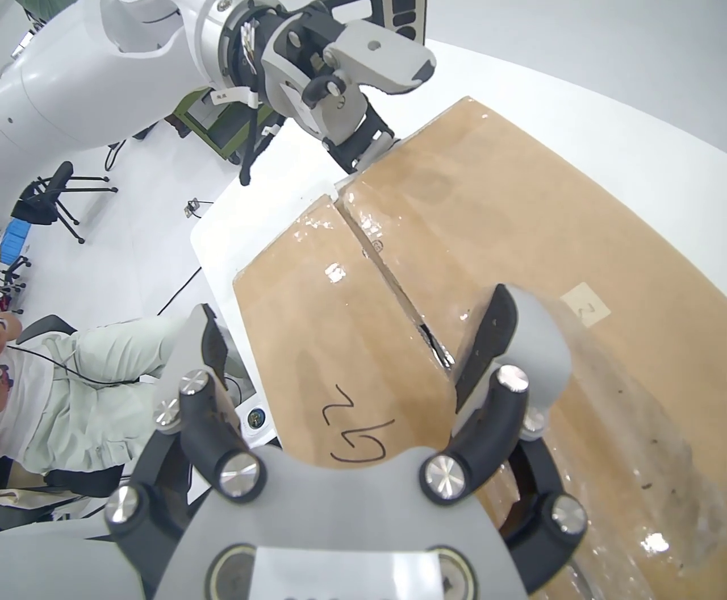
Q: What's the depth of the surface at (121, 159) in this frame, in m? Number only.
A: 2.477
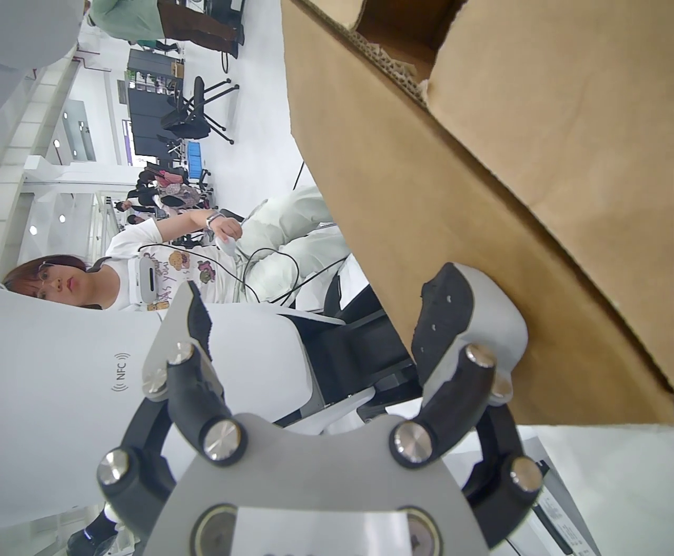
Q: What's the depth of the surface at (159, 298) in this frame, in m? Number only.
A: 0.960
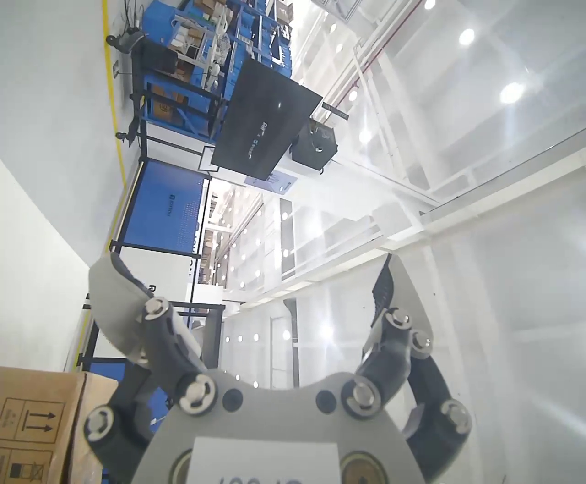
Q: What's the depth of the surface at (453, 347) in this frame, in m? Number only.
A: 4.153
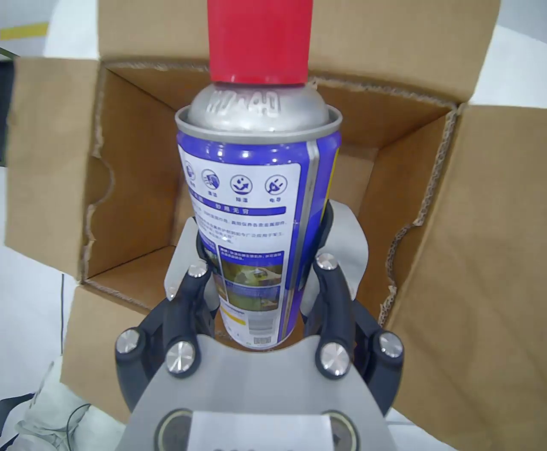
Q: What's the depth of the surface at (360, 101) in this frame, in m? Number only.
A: 0.154
